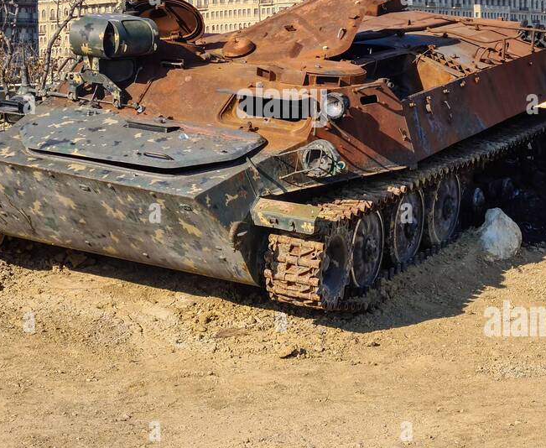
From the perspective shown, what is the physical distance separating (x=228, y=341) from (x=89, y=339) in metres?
1.27

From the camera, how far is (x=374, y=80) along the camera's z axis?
12.2 metres

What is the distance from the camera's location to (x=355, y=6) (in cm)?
1254

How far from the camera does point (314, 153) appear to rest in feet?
33.4

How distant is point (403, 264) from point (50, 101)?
4245 mm

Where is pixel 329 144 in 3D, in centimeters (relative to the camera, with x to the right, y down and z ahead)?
(51, -72, 1012)

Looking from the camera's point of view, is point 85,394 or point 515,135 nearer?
point 85,394

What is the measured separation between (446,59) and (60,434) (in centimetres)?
796

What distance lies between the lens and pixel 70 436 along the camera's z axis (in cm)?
780

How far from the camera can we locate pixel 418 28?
1545 cm

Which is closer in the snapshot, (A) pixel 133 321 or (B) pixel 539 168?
(A) pixel 133 321

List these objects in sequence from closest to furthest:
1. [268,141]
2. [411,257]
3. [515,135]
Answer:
[268,141], [411,257], [515,135]

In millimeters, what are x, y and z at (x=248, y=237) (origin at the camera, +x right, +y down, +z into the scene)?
(-213, 119, 9863)

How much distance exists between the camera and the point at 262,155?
1005cm

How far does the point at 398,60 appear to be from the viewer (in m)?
13.5

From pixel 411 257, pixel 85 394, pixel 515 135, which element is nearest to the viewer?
pixel 85 394

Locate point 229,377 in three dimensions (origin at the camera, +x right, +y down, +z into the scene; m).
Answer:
(-0.36, 1.26, 9.40)

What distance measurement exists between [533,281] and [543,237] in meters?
2.17

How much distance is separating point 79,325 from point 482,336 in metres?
3.82

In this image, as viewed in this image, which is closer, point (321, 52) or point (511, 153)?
point (321, 52)

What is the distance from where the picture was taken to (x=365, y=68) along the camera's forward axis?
39.8 ft

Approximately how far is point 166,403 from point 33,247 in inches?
166

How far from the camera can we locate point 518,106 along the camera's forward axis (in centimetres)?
1558
